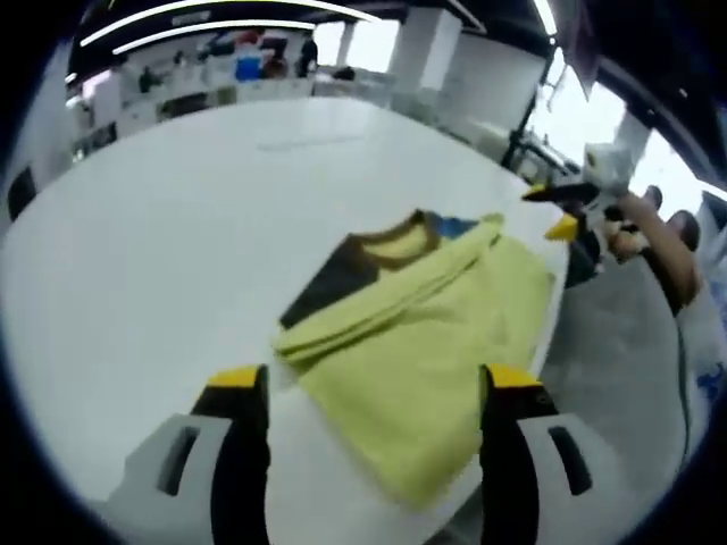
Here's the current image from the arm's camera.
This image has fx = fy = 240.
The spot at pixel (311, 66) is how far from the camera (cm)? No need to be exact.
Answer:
Depth: 187 centimeters.
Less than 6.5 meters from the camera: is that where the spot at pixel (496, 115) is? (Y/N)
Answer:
Y
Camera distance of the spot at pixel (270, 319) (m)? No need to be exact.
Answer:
The spot at pixel (270, 319) sits about 0.19 meters away.
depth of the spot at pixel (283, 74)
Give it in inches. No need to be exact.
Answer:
66 inches, roughly.
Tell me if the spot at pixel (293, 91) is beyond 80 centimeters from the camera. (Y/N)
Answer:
Y
